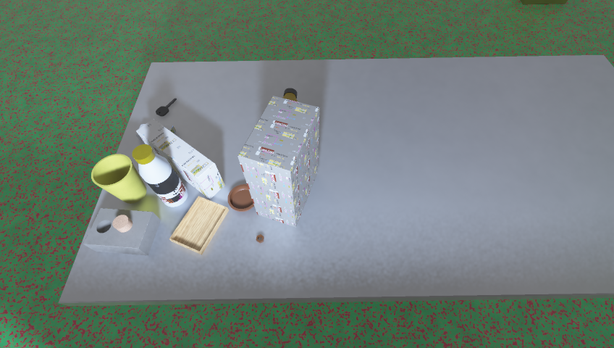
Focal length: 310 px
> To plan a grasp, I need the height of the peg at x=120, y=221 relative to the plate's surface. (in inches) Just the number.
0.6
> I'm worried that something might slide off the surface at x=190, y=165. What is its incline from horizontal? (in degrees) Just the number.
0
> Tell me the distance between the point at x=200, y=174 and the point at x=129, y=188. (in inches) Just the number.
5.3
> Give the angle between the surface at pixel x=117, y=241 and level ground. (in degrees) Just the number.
0
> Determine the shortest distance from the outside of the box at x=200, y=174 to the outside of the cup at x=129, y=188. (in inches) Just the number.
1.8
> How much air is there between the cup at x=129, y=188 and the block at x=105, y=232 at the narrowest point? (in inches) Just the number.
1.0
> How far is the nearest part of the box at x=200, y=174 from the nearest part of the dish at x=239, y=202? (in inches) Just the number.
0.9
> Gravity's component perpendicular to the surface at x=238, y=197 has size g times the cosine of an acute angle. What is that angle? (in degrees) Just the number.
1
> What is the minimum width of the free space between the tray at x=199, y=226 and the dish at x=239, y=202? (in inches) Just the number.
0.2
